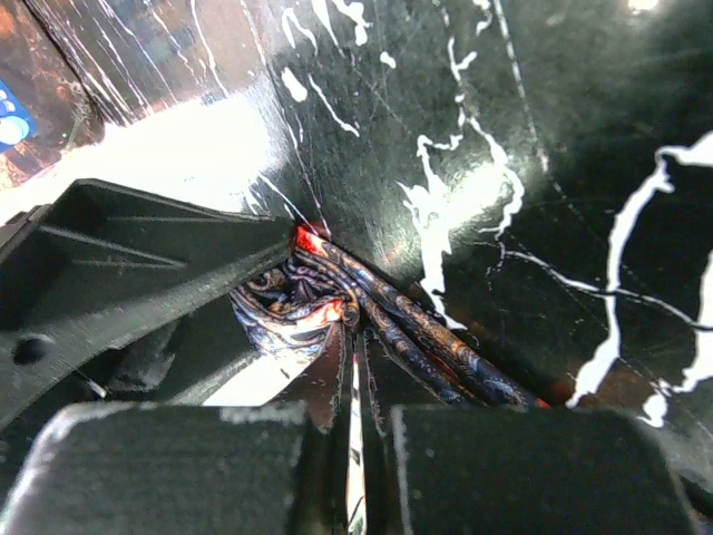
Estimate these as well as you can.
Prompt: Estimate the depth separation of the spot at x=140, y=243 relative to the spot at x=243, y=52.
Response: about 2.0 inches

Prompt: Is the spot at x=252, y=188 nearer the camera than the spot at x=667, y=318, or is it the reverse?
Response: the spot at x=667, y=318

Prompt: Which has the larger distance to the camera, the spot at x=586, y=511 or the spot at x=139, y=220?
Response: the spot at x=139, y=220

Prompt: Camera distance of the spot at x=286, y=280?
Response: about 6.0 inches

Prompt: What's the 3D distance the spot at x=140, y=243 to the spot at x=139, y=220?
Response: about 0.5 inches

